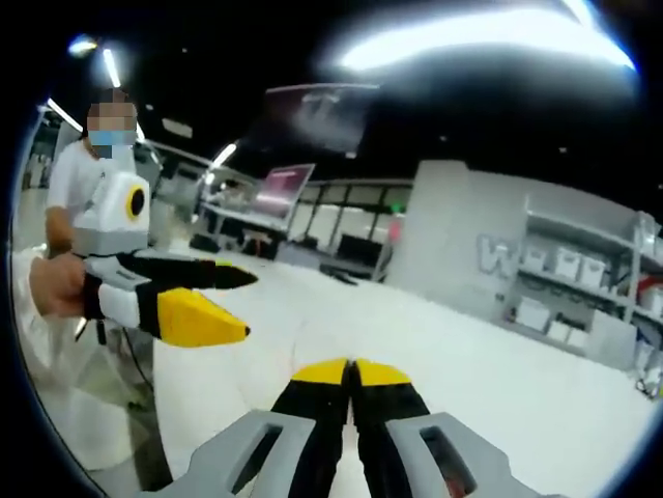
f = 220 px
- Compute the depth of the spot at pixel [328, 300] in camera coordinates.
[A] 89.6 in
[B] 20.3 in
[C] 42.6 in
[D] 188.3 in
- [B]
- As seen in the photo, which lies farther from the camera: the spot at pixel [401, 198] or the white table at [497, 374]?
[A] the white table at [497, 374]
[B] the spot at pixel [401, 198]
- [B]
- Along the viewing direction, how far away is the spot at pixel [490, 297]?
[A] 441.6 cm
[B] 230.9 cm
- [B]
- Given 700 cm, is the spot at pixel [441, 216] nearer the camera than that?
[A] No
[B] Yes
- [B]
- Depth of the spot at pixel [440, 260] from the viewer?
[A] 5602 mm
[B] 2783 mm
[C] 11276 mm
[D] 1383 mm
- [B]
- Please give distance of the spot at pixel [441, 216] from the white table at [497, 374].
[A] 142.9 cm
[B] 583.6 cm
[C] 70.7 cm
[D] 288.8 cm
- [D]
